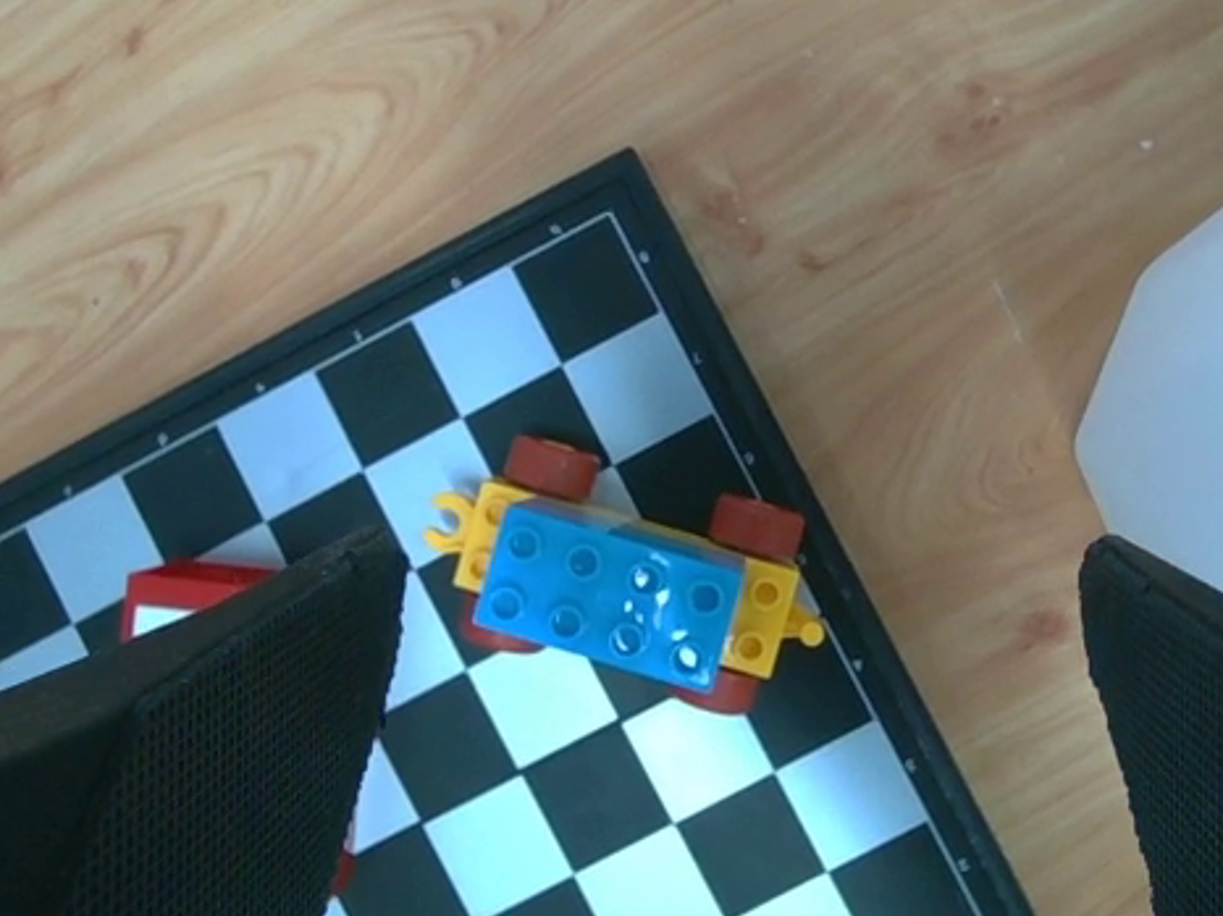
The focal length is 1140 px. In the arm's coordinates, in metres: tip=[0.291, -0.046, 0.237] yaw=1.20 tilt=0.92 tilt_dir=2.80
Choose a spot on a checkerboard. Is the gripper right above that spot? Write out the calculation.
Checkerboard: pixel (641, 859)
Where the gripper would land: (770, 498)
Offset right in the picture: about -0.039 m
Offset up in the picture: about -0.114 m
Picture right, in the arm's axes = (cos(yaw), sin(yaw)) = (cos(1.20), sin(1.20)) = (0.362, 0.932)
Picture up, in the arm's axes = (-sin(yaw), cos(yaw)) = (-0.932, 0.362)
Move = offset right * picture right + offset up * picture up = -0.039 * (0.362, 0.932) + (-0.114) * (-0.932, 0.362) = (0.092, -0.078) m
Target = tip + move = (0.291, -0.046) + (0.092, -0.078) = (0.383, -0.124) m
Distance to move = sqrt(0.092^2 + (-0.078)^2) = 0.121 m
Lined up (within 0.02 m)? 0.121 >= 0.02, so no
